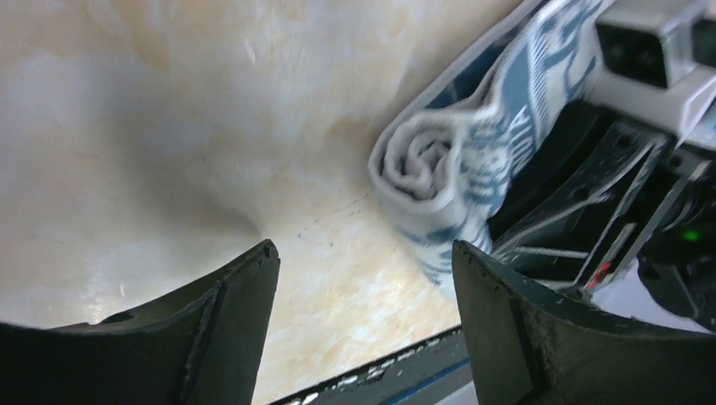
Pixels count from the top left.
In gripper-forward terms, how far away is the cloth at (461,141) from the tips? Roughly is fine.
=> Roughly 4 centimeters ahead of the tips.
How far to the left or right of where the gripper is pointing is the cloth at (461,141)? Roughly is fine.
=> For the cloth at (461,141): 4 centimeters right.
